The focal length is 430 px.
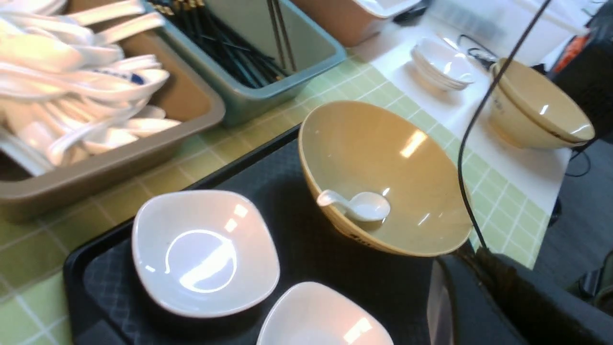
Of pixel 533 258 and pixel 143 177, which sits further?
pixel 533 258

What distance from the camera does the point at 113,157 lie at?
337 millimetres

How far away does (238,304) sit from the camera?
0.37 metres

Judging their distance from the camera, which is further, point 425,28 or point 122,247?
point 425,28

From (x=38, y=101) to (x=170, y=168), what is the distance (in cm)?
13.7

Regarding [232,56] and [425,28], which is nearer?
[232,56]

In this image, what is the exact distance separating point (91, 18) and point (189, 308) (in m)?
0.32

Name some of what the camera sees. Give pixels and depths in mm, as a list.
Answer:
- bowl [382, 153]: 569 mm

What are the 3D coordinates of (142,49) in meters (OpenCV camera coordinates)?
(-0.181, -0.140, 0.474)

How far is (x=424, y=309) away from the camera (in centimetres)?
48.3

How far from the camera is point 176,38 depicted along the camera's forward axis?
1.585 ft

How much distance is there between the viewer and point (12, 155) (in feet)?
1.14

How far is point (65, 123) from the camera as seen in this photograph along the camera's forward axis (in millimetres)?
389

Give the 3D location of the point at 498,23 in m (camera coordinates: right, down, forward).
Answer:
(0.472, -0.385, 1.081)

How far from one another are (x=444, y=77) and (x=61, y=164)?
690 mm

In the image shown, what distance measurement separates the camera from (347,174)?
0.56 m

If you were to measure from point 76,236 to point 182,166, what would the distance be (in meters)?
0.13

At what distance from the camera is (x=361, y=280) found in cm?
47.3
